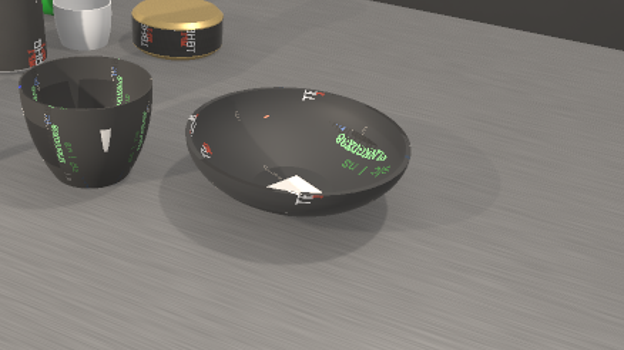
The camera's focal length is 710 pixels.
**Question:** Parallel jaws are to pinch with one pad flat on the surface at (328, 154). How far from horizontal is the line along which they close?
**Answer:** 59 degrees

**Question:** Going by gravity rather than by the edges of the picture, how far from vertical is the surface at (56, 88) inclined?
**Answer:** 7 degrees

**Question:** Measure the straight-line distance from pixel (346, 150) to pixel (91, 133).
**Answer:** 17.6 cm

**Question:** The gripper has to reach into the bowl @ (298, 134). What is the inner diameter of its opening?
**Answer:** 13.6 cm

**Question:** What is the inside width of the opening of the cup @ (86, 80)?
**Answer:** 8.0 cm

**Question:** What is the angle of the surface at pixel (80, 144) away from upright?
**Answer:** 9 degrees

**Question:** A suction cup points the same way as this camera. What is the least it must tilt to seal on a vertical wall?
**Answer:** 31 degrees

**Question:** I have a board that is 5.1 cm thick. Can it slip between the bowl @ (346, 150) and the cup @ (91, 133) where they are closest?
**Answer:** No

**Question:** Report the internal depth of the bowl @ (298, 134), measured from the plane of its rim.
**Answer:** 4.0 cm

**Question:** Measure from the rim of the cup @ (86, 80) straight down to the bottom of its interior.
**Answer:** 6.2 cm

